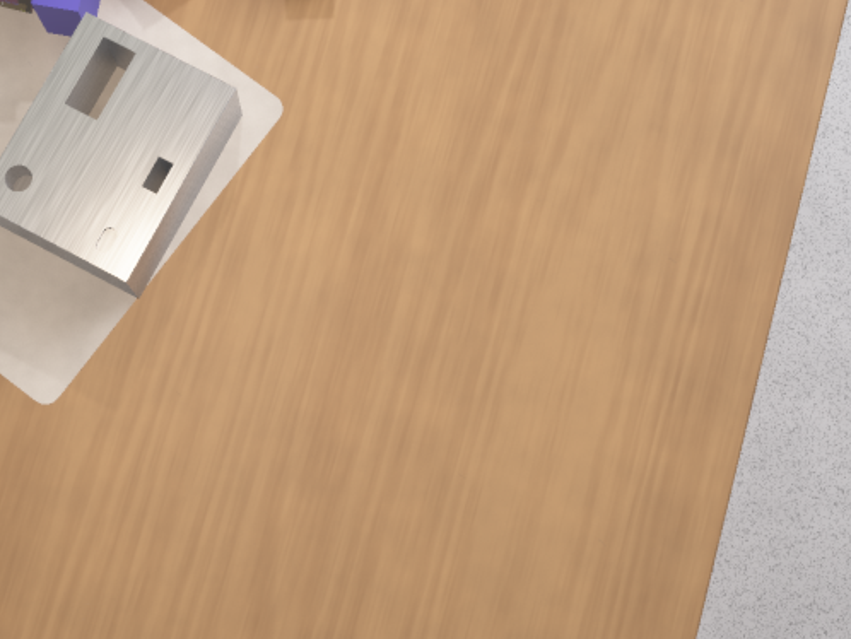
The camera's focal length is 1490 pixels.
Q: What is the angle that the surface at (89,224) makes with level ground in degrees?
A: 0
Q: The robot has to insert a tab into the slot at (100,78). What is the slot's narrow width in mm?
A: 27
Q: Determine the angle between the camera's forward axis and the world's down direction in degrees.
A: 10
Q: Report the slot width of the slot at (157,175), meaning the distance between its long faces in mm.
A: 12
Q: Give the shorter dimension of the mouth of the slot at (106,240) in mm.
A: 11
